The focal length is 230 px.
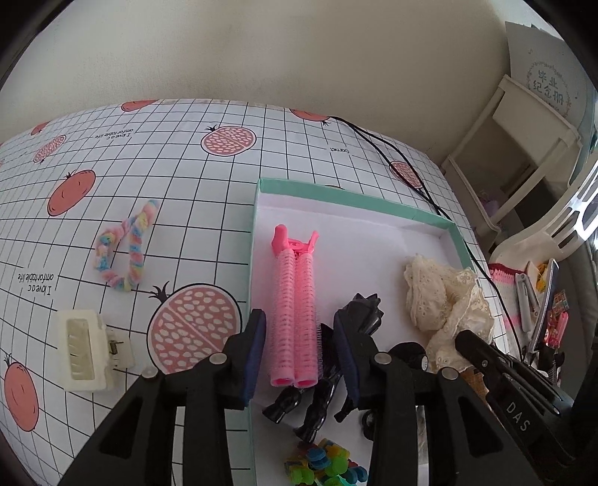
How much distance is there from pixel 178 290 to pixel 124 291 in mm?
44

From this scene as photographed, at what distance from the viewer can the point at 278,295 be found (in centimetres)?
12.3

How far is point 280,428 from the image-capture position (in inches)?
4.47

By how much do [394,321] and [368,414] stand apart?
7.8 centimetres

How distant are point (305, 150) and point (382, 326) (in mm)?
217

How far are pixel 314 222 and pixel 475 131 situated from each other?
473 mm

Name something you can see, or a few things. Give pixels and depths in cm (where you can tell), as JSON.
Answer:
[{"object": "plain cream wall", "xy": [284, 49]}, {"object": "white grid-pattern tablecloth", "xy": [157, 157], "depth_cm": 19.7}]

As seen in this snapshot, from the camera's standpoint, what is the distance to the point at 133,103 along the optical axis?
0.789 ft

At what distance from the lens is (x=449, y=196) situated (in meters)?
0.323

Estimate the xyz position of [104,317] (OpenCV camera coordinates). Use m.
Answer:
(-0.136, 0.042, 0.114)

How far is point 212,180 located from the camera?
0.653 feet

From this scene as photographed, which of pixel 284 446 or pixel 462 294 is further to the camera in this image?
pixel 462 294

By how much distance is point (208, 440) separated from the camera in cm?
4.2

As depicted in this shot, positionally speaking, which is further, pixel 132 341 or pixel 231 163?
pixel 231 163

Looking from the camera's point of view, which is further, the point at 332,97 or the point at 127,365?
the point at 332,97

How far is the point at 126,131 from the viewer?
0.680ft

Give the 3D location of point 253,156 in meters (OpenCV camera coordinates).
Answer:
(-0.048, -0.110, 0.231)

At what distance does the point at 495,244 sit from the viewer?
12.99 inches
